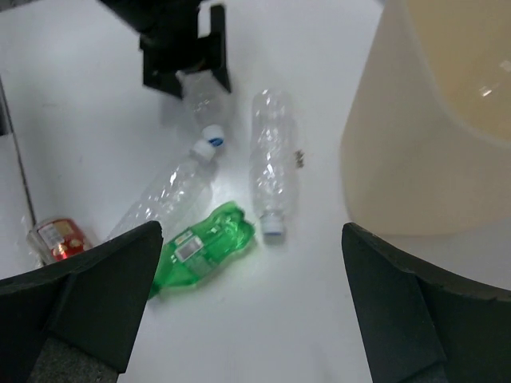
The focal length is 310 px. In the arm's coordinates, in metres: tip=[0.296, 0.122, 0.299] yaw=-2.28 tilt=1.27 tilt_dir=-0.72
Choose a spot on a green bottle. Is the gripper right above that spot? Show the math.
Green bottle: pixel (203, 246)
Where the gripper would land: (252, 288)
Offset right in the picture ≈ -0.059 m
Offset up in the picture ≈ 0.041 m
Picture right, in the arm's axes = (cos(yaw), sin(yaw)) = (cos(-2.28), sin(-2.28)) = (-0.651, -0.759)
Picture up, in the arm's axes = (-sin(yaw), cos(yaw)) = (0.759, -0.651)
Move = offset right * picture right + offset up * picture up = -0.059 * (-0.651, -0.759) + 0.041 * (0.759, -0.651) = (0.070, 0.018) m
New position = tip + move = (0.296, 0.122) + (0.070, 0.018) = (0.366, 0.140) m
Distance to move = sqrt(0.070^2 + 0.018^2) = 0.072 m
Lined up (within 0.02 m)? 0.072 >= 0.02, so no
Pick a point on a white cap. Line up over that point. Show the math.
White cap: pixel (213, 132)
Where the gripper would land: (252, 288)
Offset right in the picture ≈ -0.063 m
Offset up in the picture ≈ 0.221 m
Picture right, in the arm's axes = (cos(yaw), sin(yaw)) = (cos(-2.28), sin(-2.28)) = (-0.651, -0.759)
Picture up, in the arm's axes = (-sin(yaw), cos(yaw)) = (0.759, -0.651)
Move = offset right * picture right + offset up * picture up = -0.063 * (-0.651, -0.759) + 0.221 * (0.759, -0.651) = (0.209, -0.096) m
New position = tip + move = (0.296, 0.122) + (0.209, -0.096) = (0.505, 0.026) m
Distance to move = sqrt(0.209^2 + (-0.096)^2) = 0.230 m
Lined up to begin with (within 0.02 m)? 0.230 >= 0.02, so no
